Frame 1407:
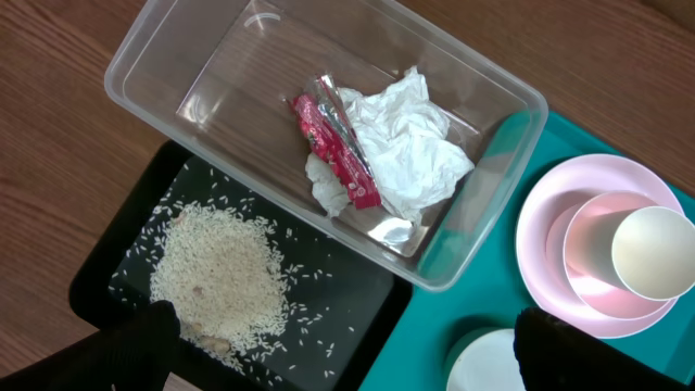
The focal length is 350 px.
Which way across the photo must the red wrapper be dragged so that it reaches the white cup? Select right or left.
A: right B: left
A
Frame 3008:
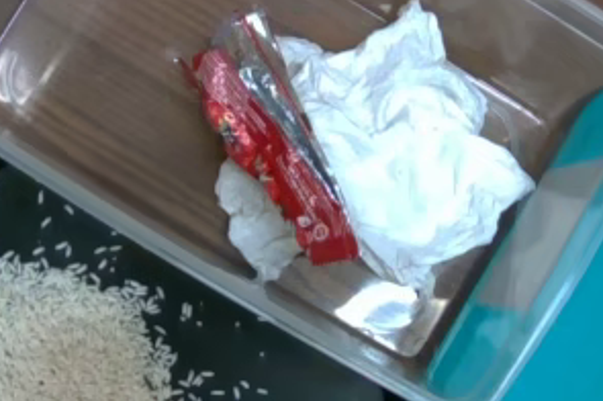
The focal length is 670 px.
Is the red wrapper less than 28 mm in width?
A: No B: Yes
A
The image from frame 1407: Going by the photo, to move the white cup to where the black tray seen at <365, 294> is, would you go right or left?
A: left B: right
A
